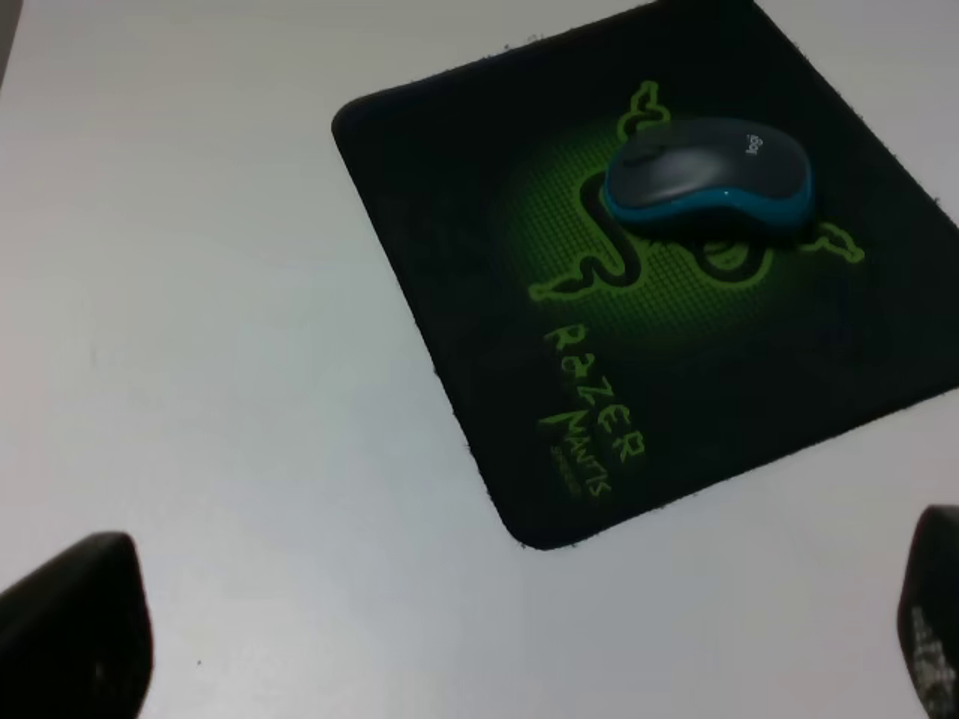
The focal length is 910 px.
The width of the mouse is 0.053 meters.
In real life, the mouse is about 0.094 meters long.
